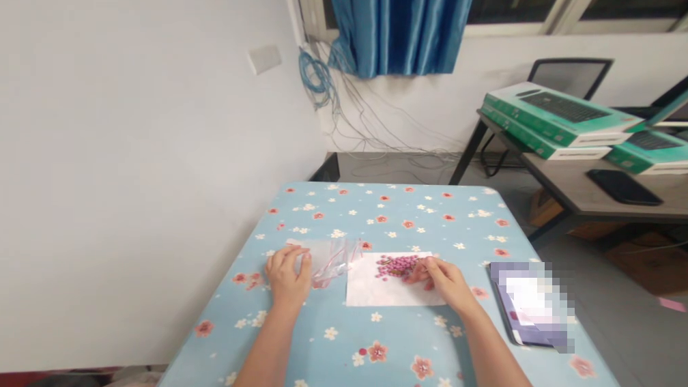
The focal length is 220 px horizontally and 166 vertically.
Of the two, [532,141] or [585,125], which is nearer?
[585,125]

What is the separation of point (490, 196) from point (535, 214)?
103.6 cm

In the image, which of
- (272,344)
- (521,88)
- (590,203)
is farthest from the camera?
(521,88)

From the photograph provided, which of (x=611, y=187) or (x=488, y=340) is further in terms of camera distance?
(x=611, y=187)

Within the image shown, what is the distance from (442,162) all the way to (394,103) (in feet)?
2.449

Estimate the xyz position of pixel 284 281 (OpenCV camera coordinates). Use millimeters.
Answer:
(-93, 183, 326)

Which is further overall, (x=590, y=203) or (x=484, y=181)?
(x=484, y=181)

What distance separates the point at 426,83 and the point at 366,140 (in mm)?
701

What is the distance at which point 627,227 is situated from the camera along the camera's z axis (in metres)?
0.967

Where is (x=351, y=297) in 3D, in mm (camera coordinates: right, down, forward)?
(12, 238, 348)

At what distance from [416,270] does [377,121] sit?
1.894m

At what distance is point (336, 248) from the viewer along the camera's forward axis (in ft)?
1.373

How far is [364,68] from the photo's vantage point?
1.507m

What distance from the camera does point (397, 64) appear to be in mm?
1536

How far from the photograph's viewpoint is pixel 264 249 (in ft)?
1.516

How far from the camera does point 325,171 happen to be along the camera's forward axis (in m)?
1.365

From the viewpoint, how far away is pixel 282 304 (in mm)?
308

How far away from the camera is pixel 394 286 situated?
0.357 meters

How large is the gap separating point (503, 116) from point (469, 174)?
1219mm

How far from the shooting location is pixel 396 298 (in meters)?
0.337

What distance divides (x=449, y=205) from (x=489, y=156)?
5.493 feet

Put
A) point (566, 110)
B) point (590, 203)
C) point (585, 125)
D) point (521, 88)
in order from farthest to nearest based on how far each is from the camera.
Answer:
1. point (521, 88)
2. point (566, 110)
3. point (585, 125)
4. point (590, 203)

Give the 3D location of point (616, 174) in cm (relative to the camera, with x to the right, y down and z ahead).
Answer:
(65.5, -6.2, 48.8)
